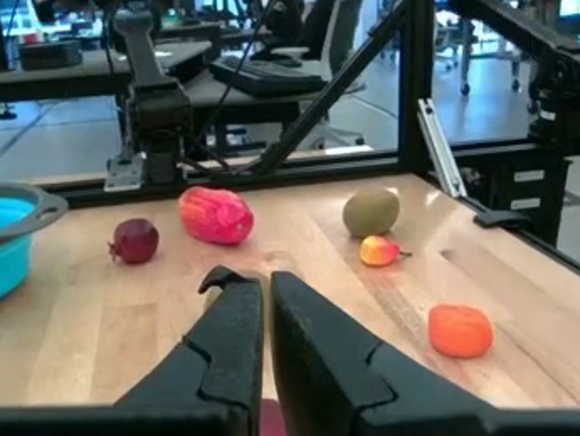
Which vertical edge of the picture, left or right, is furthest from the red fruit at pixel (133, 246)?
right
If the robot kept only the right half of the image, would the red fruit at pixel (133, 246) still be visible?
no
